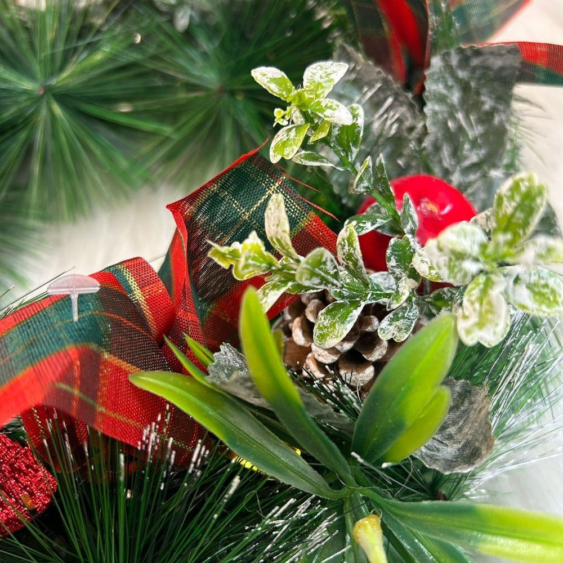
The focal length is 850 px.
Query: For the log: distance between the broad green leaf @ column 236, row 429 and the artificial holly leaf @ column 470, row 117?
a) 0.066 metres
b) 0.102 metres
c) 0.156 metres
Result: c)
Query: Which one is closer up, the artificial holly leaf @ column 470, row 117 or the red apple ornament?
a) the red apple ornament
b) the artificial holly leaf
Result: a)
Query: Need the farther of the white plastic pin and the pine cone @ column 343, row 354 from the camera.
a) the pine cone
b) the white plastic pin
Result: a)
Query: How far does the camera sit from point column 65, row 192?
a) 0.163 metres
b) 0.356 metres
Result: b)
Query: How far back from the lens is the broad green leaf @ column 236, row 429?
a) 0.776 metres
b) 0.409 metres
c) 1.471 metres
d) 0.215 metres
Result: d)
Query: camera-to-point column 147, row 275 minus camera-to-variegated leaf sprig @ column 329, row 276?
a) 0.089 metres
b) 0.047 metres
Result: b)
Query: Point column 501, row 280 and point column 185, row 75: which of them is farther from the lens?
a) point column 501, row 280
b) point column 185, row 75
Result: b)
